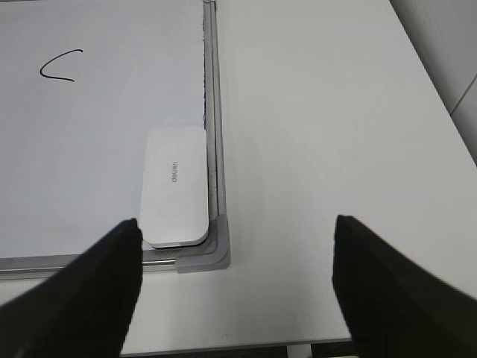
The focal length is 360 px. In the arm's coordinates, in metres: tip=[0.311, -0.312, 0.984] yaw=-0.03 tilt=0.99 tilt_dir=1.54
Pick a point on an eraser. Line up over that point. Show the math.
Eraser: at (174, 186)
Spot straight below the gripper: (230, 335)
Offset right in the image ≈ -0.053 m
Offset up in the image ≈ 0.129 m
Image right, in the arm's axes = (cos(yaw), sin(yaw)) = (cos(-0.03), sin(-0.03)) = (1.000, -0.030)
Image up, in the arm's axes = (-sin(yaw), cos(yaw)) = (0.030, 1.000)
Move = offset right * image right + offset up * image up = -0.053 * (1.000, -0.030) + 0.129 * (0.030, 1.000) = (-0.049, 0.131) m
New position = tip + move = (0.311, -0.312) + (-0.049, 0.131) = (0.262, -0.181) m
Length of the move = sqrt((-0.049)^2 + 0.131^2) = 0.140 m
Lined up before the move (within 0.02 m)? 0.140 >= 0.02, so no
